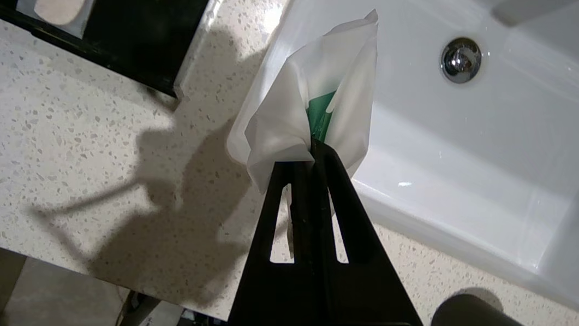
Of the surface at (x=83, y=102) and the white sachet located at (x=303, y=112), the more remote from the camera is the surface at (x=83, y=102).
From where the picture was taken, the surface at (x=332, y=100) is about 0.136 m away.
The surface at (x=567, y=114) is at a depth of 0.497 m.
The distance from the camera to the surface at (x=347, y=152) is 0.140 m.
